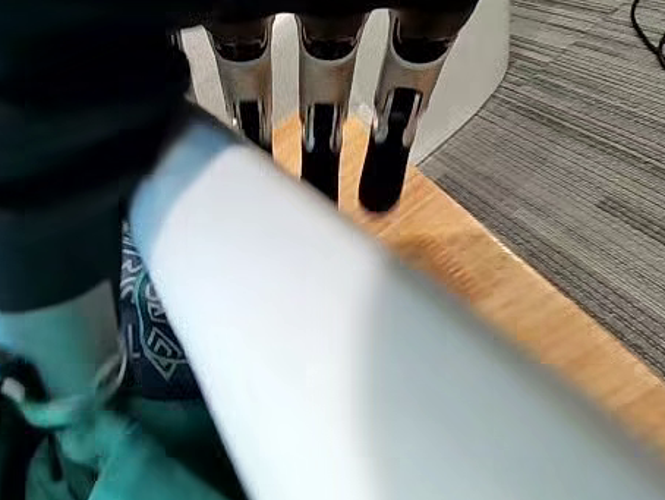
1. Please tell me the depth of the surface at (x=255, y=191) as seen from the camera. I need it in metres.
Close to 0.086m.
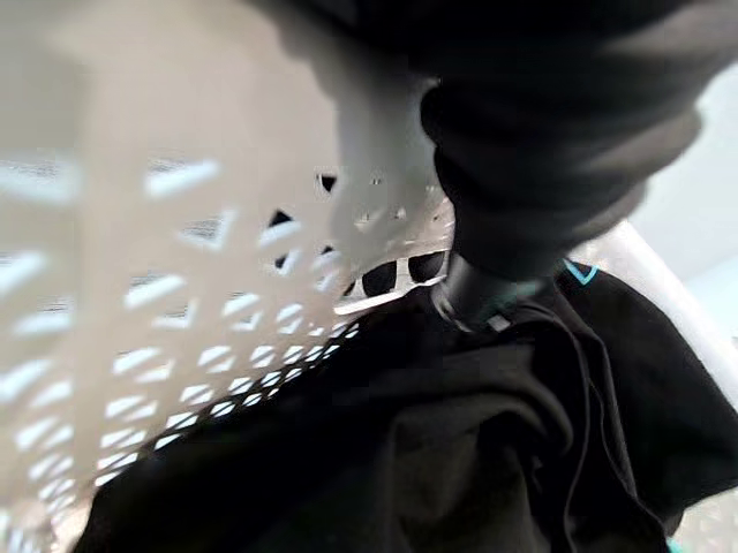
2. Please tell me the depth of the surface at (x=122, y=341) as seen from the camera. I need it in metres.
Close to 0.066m.
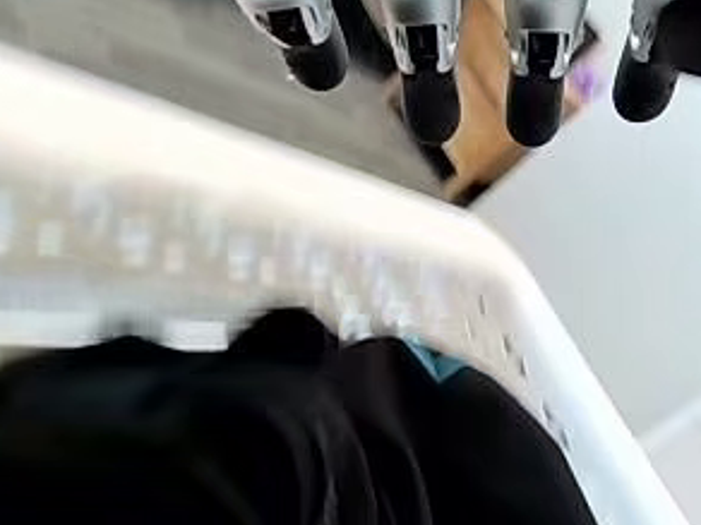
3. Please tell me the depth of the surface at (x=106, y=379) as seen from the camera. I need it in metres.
Close to 0.212m.
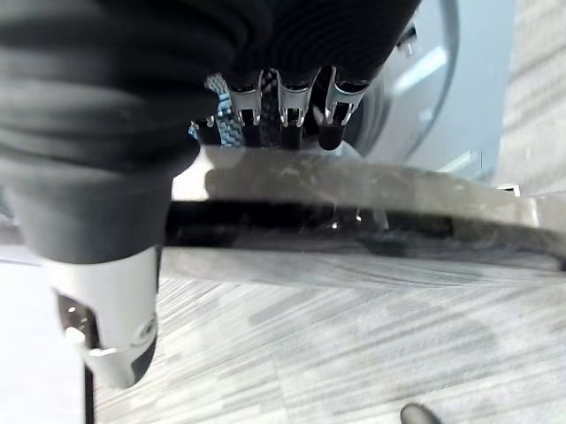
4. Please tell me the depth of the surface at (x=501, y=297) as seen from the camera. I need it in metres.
Close to 0.479m.
